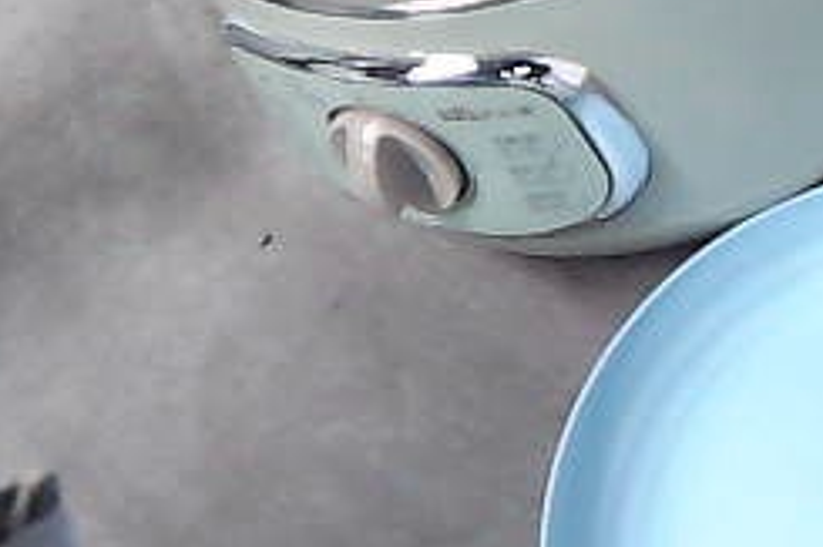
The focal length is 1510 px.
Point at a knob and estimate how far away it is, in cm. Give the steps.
Location: (398, 169)
Endpoints: (328, 132), (457, 196)
Apparent span = sqrt((457 - 328)**2 + (196 - 132)**2) = 144 px
Actual span ~ 3.9 cm
Depth = focal length * actual span / apparent span = 1510 * 3.9 / 144 = 40.9 cm
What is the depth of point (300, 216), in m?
0.52
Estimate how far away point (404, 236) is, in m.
0.50
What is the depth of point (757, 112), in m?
0.39
